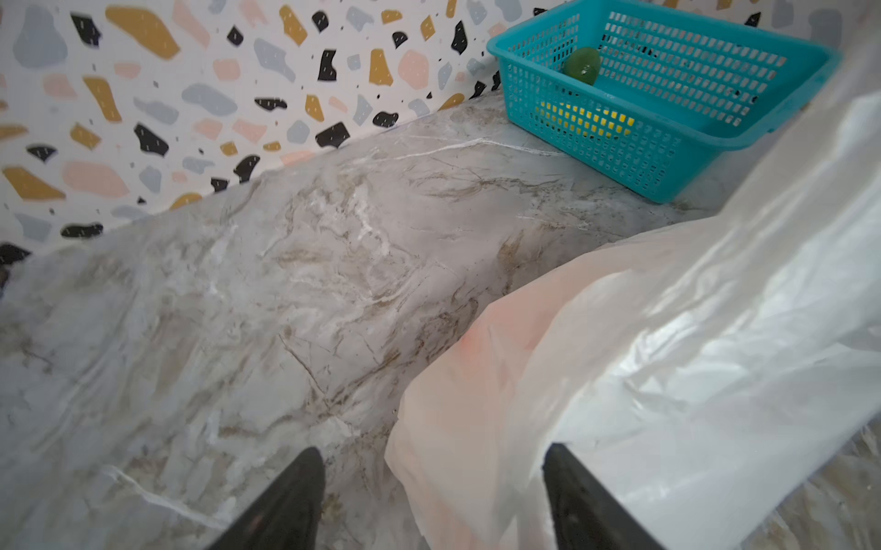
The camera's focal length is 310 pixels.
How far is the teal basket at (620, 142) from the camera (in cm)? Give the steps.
True size ~ 31.7 cm
Opposite edges: (500, 68), (773, 130)
Apparent size = sqrt((773 - 500)**2 + (130 - 68)**2) = 280 px
Depth = focal length * true size / apparent size = 310 * 31.7 / 280 = 35.1 cm
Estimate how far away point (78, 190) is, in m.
0.43
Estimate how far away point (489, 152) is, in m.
0.48
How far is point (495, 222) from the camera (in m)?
0.40
